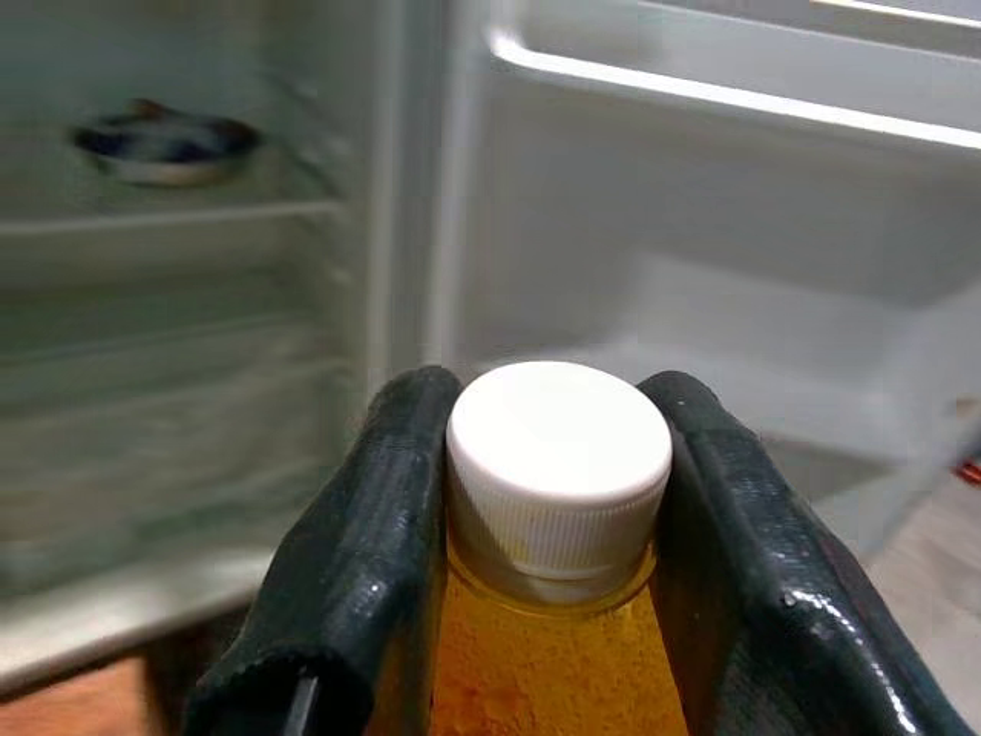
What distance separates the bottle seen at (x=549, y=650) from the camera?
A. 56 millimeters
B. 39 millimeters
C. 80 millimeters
C
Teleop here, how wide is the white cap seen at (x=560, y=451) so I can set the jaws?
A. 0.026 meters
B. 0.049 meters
A
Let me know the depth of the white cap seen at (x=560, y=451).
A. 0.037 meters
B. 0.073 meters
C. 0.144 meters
B
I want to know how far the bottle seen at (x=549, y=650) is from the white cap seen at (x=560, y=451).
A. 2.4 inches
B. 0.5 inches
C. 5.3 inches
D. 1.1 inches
D
